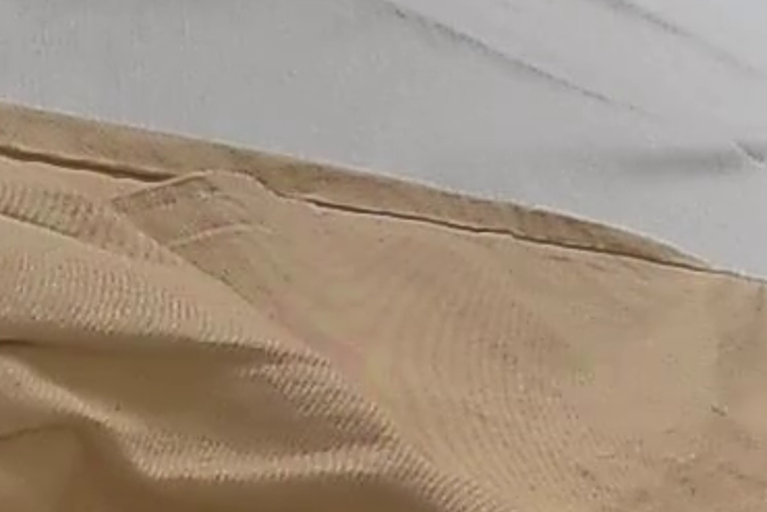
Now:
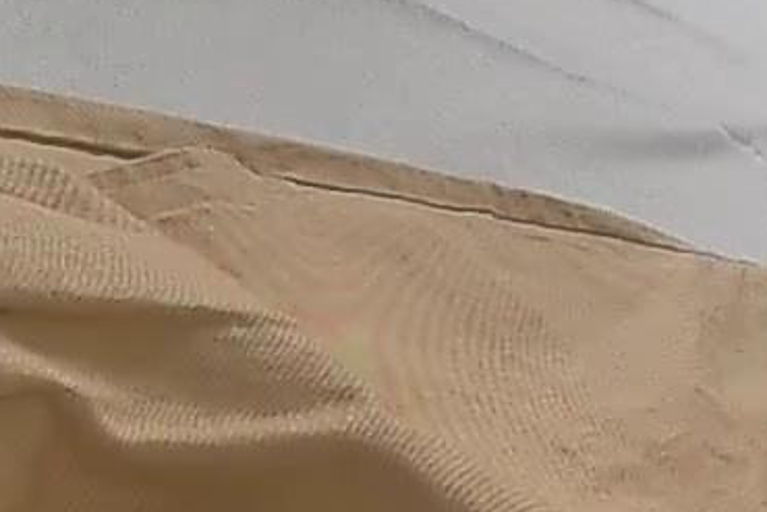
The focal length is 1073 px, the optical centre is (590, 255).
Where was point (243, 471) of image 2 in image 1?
[274, 501]
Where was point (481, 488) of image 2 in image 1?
out of view
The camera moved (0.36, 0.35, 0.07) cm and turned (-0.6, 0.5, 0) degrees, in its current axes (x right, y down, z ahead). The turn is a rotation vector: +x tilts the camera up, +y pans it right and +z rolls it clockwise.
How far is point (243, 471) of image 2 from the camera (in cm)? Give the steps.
In image 1: (274, 501)
Lens distortion: too large to triangulate
Depth ≈ 17.8 cm
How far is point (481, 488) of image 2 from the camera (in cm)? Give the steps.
In image 1: out of view, so can't triangulate
Depth ≈ 19.6 cm
